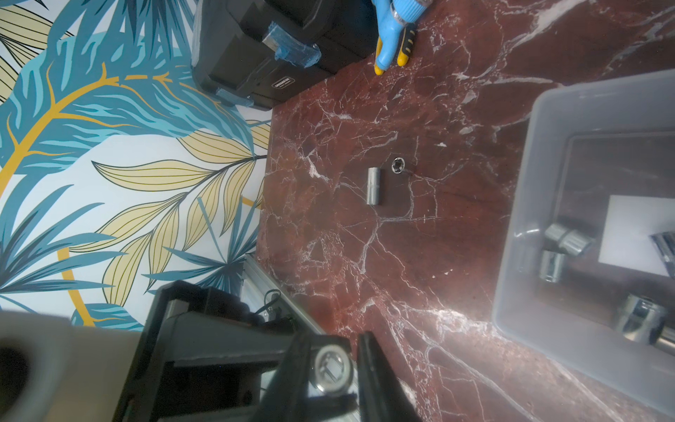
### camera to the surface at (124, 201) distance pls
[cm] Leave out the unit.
51.5

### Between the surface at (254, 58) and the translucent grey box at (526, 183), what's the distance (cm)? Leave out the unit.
39.1

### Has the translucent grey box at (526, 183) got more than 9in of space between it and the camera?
Nope

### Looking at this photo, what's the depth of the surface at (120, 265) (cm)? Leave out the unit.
52.9

